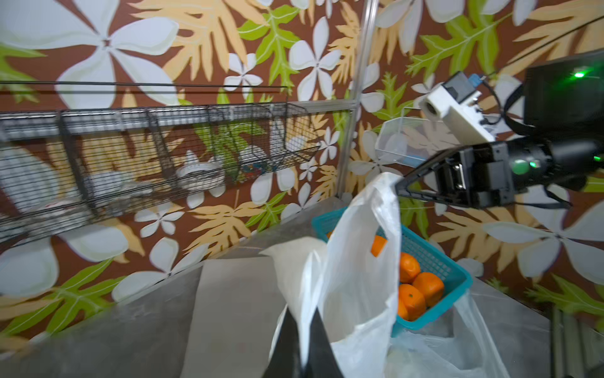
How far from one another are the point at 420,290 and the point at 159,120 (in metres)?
0.67

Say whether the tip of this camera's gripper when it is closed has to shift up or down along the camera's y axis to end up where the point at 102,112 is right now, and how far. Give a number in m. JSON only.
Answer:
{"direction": "up", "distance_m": 0.164}

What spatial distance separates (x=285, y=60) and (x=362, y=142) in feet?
1.49

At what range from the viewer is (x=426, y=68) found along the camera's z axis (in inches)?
25.58

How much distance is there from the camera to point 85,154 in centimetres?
37.1

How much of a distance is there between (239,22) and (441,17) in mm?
555

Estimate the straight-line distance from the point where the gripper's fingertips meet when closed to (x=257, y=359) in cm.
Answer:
41.6

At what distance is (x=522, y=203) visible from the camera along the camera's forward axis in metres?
0.55

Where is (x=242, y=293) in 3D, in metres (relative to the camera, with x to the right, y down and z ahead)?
(-0.141, 0.240, 0.509)

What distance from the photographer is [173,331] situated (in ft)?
1.46

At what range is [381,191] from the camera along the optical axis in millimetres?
249

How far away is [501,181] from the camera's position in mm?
218

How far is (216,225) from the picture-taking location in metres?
0.62

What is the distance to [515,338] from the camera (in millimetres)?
491

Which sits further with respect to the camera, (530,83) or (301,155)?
(301,155)

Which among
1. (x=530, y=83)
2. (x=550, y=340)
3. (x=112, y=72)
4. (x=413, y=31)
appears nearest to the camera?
(x=530, y=83)

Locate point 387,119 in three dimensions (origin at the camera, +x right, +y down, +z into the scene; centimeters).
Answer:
(31.9, -23.3, 77.8)

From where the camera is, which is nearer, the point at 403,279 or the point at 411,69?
the point at 403,279

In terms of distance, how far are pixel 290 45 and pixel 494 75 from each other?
533 millimetres

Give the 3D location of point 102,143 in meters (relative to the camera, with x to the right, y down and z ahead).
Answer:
(-0.358, -0.073, 0.381)

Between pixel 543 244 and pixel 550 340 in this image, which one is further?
pixel 543 244

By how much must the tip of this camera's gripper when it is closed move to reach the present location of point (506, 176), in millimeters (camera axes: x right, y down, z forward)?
(213, -61, 122)

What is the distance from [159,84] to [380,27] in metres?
0.71

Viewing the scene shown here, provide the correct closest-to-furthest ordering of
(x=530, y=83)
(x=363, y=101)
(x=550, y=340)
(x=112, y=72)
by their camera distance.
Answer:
(x=530, y=83), (x=112, y=72), (x=550, y=340), (x=363, y=101)

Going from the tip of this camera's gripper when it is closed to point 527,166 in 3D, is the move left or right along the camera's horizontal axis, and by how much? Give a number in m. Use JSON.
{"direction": "right", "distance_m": 0.248}

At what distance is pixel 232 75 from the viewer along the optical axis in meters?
0.49

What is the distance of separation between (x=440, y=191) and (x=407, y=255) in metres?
0.37
